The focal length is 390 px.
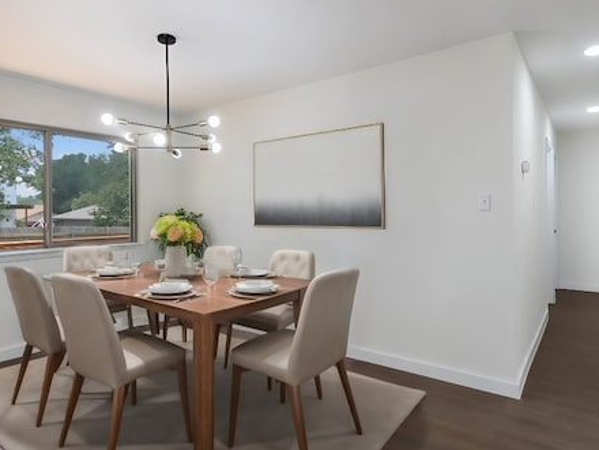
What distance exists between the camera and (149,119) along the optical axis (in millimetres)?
4473

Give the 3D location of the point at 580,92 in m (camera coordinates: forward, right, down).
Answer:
(3.99, 2.80, -1.33)

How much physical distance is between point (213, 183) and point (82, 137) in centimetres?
139

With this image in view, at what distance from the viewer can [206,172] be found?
4.51 m

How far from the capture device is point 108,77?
3390mm

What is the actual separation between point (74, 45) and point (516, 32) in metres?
3.06

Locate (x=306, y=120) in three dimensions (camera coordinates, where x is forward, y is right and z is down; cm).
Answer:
(367, 6, -98)

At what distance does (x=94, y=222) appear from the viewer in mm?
4079

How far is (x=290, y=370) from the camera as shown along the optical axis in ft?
6.15

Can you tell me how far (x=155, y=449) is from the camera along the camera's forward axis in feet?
6.65

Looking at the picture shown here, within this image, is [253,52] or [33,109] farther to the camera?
[33,109]

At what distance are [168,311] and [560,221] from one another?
6.27m

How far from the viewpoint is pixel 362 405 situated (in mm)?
2504

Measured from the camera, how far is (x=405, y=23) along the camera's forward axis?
2.52 metres

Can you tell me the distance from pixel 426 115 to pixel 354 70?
75 cm

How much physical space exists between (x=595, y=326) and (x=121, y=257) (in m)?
4.68

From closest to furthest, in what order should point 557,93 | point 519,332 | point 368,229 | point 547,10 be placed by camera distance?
point 547,10, point 519,332, point 368,229, point 557,93

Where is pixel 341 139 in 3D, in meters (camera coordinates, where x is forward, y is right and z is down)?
(3.44, 0.36, -0.74)

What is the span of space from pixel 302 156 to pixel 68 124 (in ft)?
7.47

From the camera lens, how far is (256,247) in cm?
409

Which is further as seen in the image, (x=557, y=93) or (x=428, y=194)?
(x=557, y=93)

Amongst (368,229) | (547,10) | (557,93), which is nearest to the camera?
(547,10)

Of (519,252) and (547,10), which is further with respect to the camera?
(519,252)
